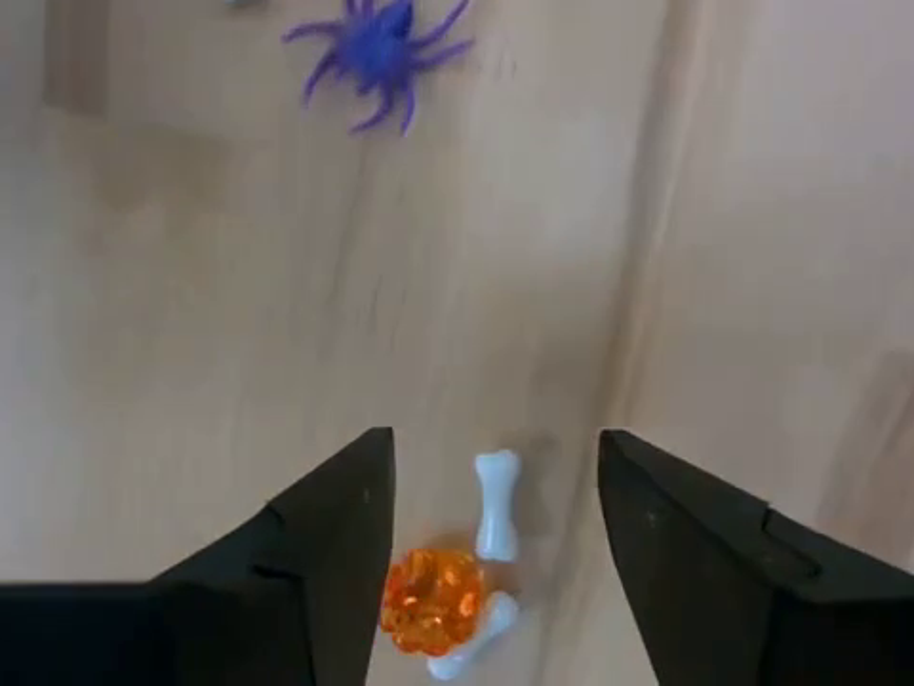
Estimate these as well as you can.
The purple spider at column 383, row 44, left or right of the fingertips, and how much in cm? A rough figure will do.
Left by 2 centimeters.
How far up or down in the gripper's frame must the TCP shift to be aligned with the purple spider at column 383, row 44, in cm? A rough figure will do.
Go 7 centimeters up.
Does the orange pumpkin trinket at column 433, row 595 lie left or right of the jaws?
Left.
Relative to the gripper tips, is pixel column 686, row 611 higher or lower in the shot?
In the shot, pixel column 686, row 611 appears lower than the gripper tips.
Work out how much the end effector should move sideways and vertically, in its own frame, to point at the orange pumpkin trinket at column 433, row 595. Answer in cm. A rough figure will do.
Left by 1 centimeter, down by 4 centimeters.
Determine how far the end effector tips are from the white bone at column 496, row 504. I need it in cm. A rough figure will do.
3 centimeters.
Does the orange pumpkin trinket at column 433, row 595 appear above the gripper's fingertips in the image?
No.
